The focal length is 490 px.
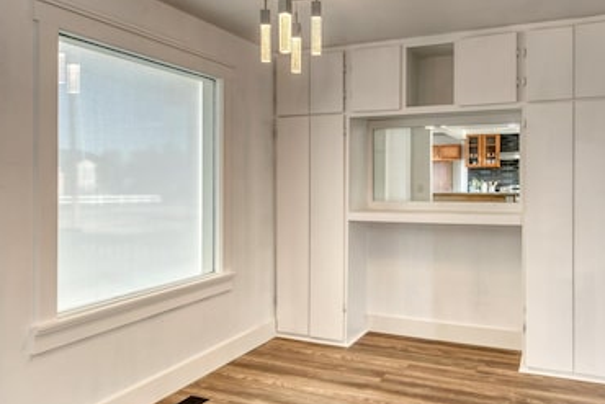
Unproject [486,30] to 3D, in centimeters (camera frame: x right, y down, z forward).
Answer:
(131, -122, 333)

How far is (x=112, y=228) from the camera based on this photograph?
2872 mm

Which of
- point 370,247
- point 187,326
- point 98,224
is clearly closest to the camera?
point 98,224

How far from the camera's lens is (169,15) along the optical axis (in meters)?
3.09

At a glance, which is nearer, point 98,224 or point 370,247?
point 98,224

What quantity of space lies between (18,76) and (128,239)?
3.50 ft

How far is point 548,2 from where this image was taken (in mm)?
2800

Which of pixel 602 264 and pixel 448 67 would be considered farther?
pixel 448 67

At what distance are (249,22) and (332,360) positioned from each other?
2.50 m

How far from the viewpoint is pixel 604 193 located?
120 inches

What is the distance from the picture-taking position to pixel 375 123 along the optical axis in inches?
162

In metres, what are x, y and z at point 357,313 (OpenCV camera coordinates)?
(0.48, 0.94, 4.20)

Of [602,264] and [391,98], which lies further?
[391,98]

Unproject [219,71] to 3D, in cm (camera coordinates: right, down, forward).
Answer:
(-58, -94, 351)

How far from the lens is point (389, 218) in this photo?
3793mm

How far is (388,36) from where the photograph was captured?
141 inches

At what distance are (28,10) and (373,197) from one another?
9.07 ft

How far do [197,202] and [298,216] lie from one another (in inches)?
36.5

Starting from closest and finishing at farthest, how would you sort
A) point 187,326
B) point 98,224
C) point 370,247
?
point 98,224, point 187,326, point 370,247

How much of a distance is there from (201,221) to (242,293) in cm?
70

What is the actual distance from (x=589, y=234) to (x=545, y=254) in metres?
0.31

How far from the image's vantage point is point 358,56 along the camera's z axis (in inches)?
150

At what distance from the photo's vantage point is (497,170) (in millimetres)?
3648
